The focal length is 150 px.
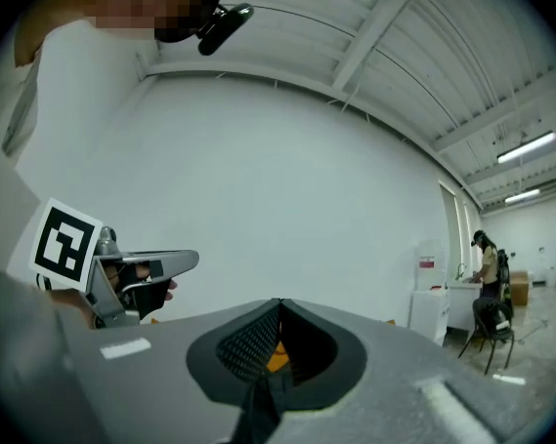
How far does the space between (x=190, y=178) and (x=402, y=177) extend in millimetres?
1923

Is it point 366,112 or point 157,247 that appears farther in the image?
point 366,112

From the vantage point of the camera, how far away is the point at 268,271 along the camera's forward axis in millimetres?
804

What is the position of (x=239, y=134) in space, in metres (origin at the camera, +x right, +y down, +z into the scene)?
(-0.277, -0.633, 0.964)

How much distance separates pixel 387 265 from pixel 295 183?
3.167 feet

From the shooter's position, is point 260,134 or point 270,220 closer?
point 270,220

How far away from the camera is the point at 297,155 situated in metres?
1.017

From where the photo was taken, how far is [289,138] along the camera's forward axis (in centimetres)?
104.0

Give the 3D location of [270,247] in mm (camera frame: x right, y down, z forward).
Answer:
(-46, 146, 837)

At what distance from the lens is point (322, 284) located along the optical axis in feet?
2.777

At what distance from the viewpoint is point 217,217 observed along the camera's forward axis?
32.09 inches

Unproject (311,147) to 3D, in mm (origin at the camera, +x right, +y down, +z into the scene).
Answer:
(252, -577, 1060)

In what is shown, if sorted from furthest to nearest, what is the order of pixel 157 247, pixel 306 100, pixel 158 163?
pixel 306 100
pixel 158 163
pixel 157 247

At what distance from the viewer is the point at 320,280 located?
0.850 meters

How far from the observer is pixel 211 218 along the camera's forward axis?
806 mm

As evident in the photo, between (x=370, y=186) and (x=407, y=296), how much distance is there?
3.442ft

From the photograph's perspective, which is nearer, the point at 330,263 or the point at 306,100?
the point at 330,263

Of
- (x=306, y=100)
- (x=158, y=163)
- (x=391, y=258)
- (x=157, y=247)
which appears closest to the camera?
(x=157, y=247)

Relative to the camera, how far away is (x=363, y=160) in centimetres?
115.9

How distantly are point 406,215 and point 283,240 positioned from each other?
4.140ft

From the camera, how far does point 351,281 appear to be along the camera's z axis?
88.7cm

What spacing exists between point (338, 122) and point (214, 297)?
1729mm

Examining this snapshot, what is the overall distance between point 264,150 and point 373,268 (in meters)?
1.168
